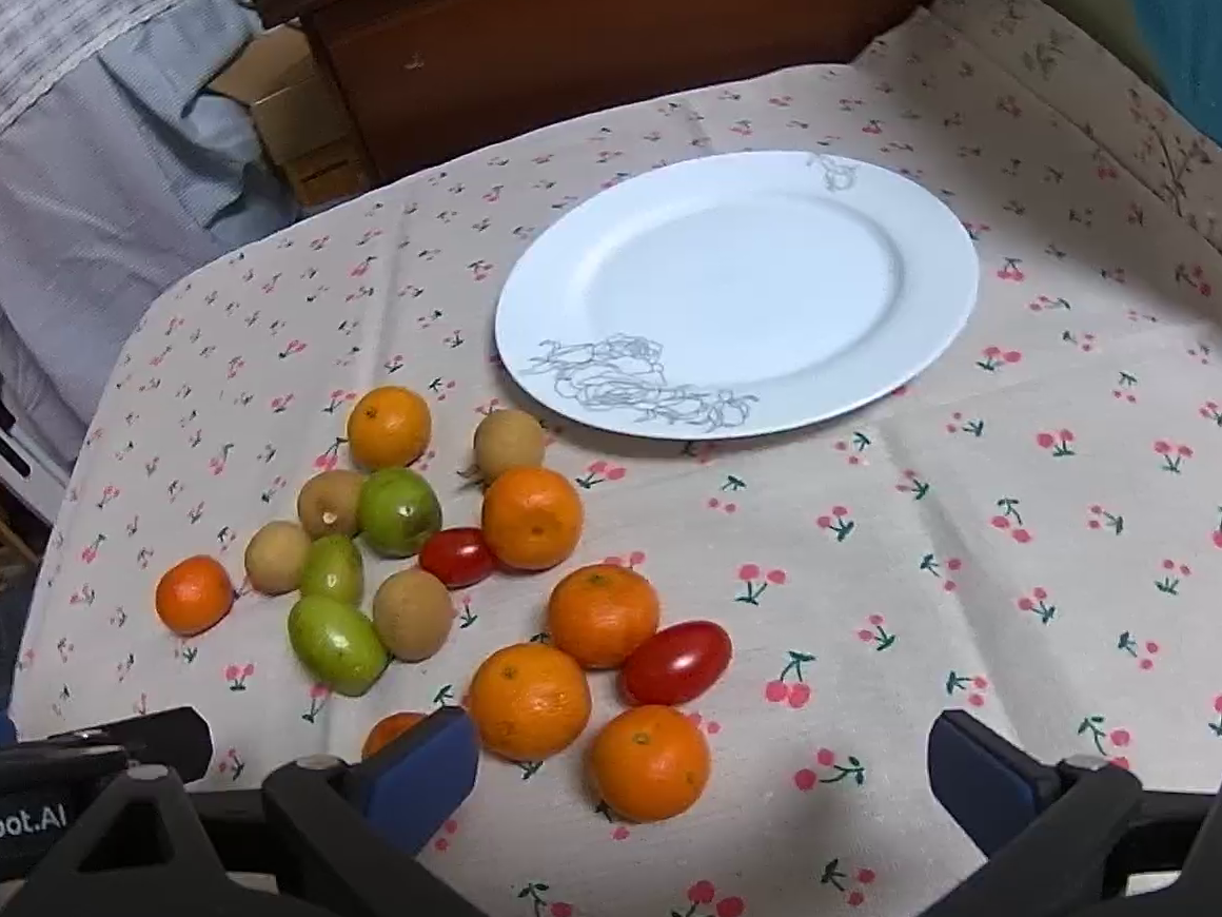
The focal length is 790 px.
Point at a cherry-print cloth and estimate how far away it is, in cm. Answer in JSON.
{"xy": [1179, 535], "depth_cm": 21.9}
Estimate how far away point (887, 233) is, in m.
0.322
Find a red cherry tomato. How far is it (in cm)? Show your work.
Location: (675, 664)
Opposite edges: (630, 697), (726, 631)
Span in pixels = √((726 − 630)² + (697 − 631)²) = 116 px
Physical span ≈ 3.2 cm
Depth = focal length × physical span ÷ span in pixels = 790 × 3.2 ÷ 116 = 21.8 cm
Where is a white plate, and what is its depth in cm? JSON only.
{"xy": [734, 293], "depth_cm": 32.3}
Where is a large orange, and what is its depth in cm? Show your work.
Location: (647, 755)
Opposite edges: (594, 782), (705, 745)
Span in pixels = √((705 − 594)² + (782 − 745)²) = 117 px
Physical span ≈ 3.0 cm
Depth = focal length × physical span ÷ span in pixels = 790 × 3.0 ÷ 117 = 20.3 cm
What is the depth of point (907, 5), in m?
0.428
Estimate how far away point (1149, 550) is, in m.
0.219
